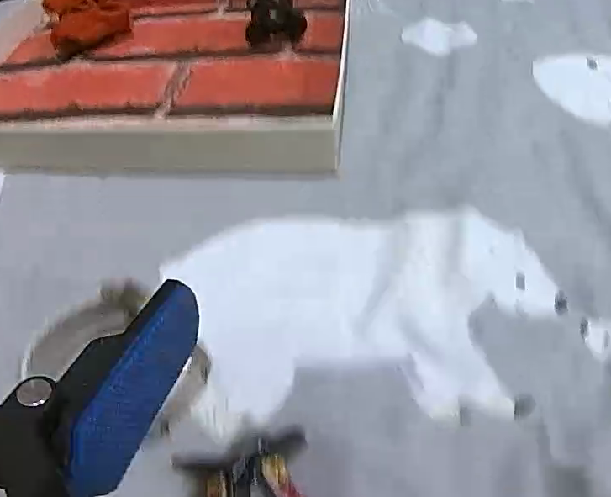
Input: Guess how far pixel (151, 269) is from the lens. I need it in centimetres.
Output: 24.9 cm
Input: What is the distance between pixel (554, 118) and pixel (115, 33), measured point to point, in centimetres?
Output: 36.3 cm
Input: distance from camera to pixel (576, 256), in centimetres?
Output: 22.2 cm
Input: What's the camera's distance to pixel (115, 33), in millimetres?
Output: 409 mm
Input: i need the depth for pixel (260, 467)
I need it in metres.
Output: 0.161 m
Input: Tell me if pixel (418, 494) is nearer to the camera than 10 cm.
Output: Nope
